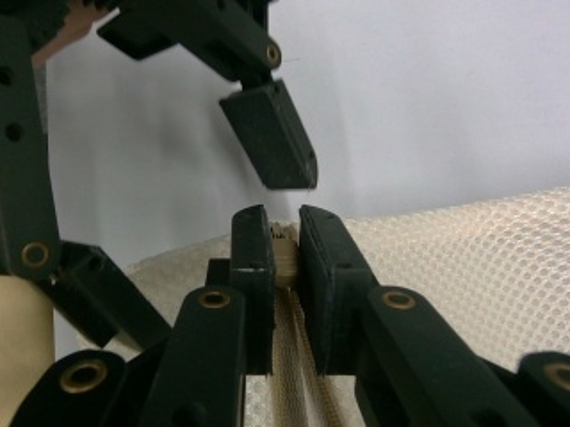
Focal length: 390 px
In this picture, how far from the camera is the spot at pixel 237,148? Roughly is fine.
Roughly 17cm
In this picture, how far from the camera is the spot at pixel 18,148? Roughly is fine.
Roughly 8cm
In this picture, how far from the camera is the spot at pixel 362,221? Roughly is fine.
Roughly 17cm
